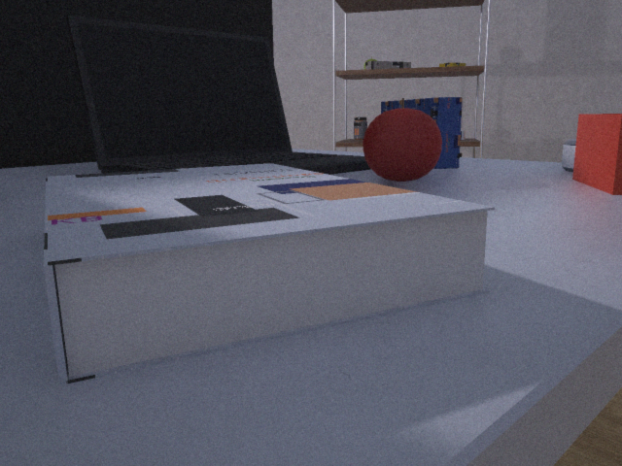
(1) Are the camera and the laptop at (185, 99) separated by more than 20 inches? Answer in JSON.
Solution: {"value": true}
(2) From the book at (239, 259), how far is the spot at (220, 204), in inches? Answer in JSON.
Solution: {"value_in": 2.4}
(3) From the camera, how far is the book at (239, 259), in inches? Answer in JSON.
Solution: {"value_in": 6.0}
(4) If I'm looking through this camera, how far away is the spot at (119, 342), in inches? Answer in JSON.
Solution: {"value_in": 5.6}
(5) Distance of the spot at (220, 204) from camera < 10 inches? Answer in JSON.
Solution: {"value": true}
